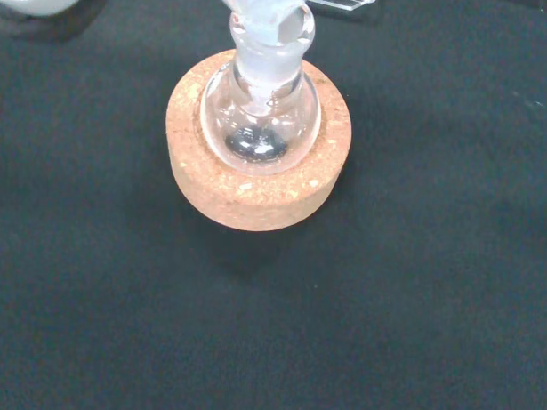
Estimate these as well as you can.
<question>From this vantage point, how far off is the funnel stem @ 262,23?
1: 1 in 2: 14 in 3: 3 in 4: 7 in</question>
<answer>4: 7 in</answer>
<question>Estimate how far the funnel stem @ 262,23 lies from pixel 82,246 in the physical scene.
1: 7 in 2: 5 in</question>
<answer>2: 5 in</answer>
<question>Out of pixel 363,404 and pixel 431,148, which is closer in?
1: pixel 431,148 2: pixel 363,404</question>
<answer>2: pixel 363,404</answer>
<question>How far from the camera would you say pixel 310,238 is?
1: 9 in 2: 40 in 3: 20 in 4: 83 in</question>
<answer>1: 9 in</answer>
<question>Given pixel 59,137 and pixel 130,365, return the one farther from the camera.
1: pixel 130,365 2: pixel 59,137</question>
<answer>2: pixel 59,137</answer>
